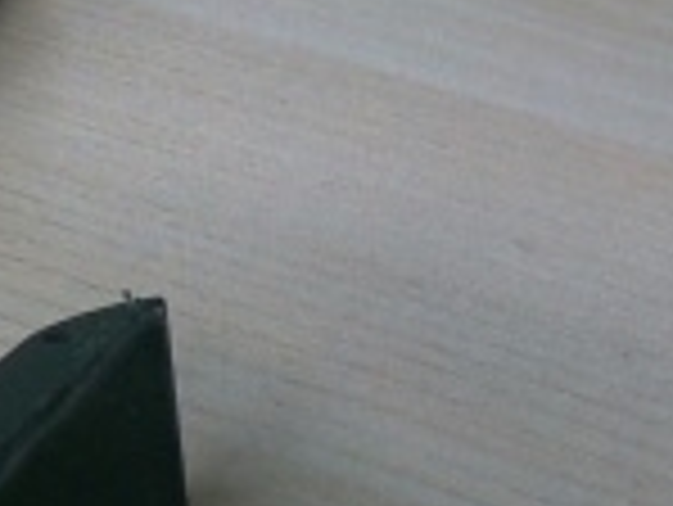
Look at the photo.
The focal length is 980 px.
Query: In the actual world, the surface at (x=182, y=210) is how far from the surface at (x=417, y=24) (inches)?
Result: 1.6 inches
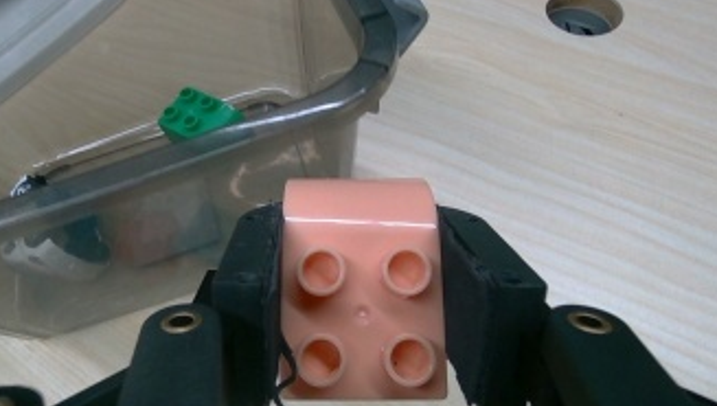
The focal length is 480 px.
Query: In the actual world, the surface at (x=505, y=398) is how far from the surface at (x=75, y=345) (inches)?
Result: 9.5 inches
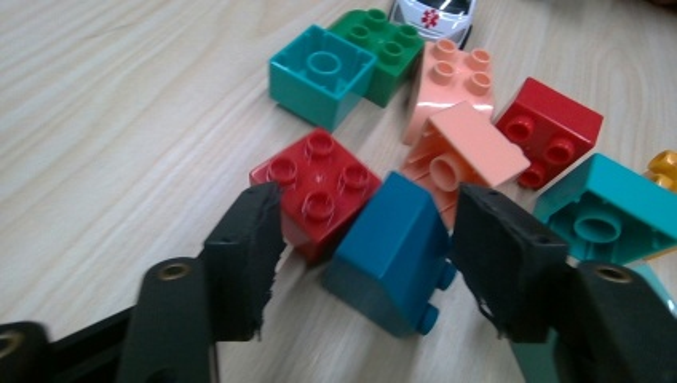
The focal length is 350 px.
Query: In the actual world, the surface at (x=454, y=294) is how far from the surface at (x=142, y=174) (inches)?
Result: 4.6 inches
